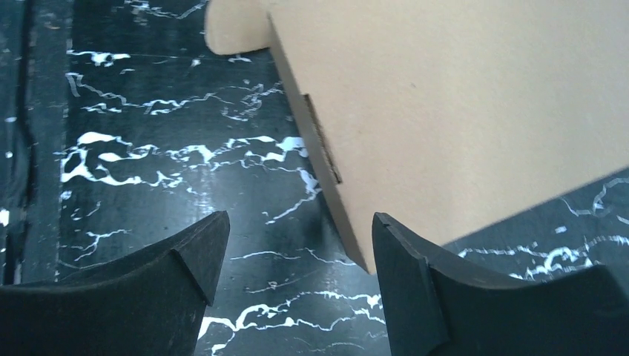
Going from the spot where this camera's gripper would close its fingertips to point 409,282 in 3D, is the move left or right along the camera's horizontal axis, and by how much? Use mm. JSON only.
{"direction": "right", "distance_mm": 35}

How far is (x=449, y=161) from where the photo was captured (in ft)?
0.673

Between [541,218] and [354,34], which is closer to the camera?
[354,34]

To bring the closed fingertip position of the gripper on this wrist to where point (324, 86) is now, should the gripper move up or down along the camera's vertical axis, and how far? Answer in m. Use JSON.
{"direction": "up", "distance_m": 0.077}

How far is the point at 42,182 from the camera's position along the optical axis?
0.251 m

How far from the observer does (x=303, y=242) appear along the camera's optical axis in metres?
0.258

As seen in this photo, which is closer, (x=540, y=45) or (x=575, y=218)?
(x=540, y=45)

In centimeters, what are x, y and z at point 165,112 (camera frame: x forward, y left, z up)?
(25.3, 11.9, 5.4)

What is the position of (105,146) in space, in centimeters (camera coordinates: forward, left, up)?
(24.7, 16.2, 2.7)

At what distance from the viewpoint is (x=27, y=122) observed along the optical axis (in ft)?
0.821

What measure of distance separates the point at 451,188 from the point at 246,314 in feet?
0.586

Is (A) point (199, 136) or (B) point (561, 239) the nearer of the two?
(A) point (199, 136)

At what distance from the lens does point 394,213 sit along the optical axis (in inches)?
7.88

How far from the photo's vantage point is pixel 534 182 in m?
0.210

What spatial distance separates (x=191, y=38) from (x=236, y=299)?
211 mm

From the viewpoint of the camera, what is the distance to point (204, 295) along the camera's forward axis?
11.7 cm

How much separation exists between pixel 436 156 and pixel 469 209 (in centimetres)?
4.0

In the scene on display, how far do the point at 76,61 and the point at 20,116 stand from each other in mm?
61

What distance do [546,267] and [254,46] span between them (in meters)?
0.308

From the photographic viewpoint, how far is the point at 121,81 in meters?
0.251

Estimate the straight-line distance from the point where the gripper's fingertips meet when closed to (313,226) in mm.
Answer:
111

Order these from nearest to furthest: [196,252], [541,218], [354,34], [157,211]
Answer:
[196,252] < [354,34] < [157,211] < [541,218]

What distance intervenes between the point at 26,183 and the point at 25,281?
75 mm

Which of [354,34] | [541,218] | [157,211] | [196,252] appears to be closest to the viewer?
[196,252]

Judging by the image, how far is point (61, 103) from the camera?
0.825 feet

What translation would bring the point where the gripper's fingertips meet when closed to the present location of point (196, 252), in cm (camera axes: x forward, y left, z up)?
(-4.1, 3.2, -0.7)

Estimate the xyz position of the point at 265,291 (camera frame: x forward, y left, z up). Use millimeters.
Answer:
(253, 39, -87)
